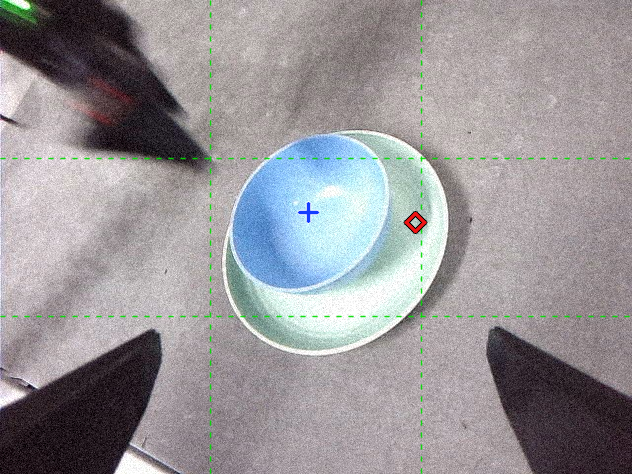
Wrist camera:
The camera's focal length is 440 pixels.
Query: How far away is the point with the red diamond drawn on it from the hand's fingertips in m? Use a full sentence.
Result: From the end effector fingertips to the point with the red diamond drawn on it it is 0.257 metres.
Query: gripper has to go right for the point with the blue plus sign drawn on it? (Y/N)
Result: N
